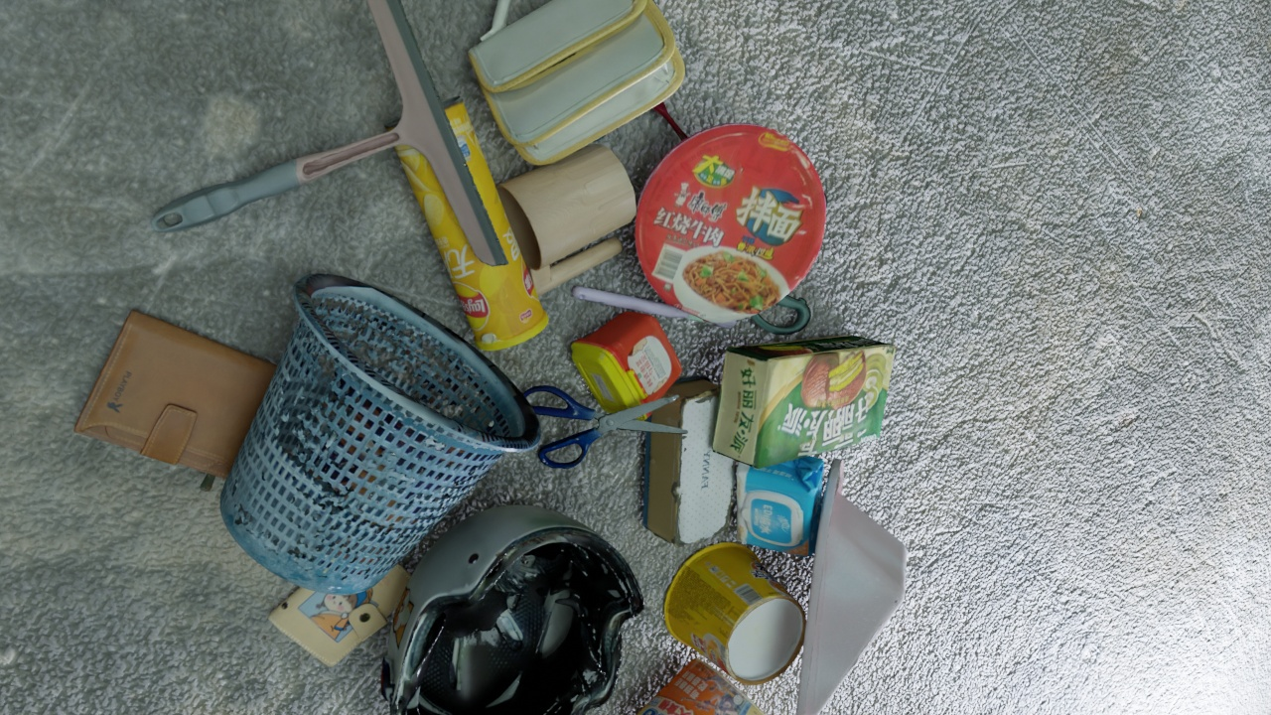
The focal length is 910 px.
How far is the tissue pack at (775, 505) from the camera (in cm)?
99.7
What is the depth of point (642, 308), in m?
0.922
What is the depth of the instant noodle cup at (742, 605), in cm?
102.9
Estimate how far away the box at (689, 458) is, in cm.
96.7
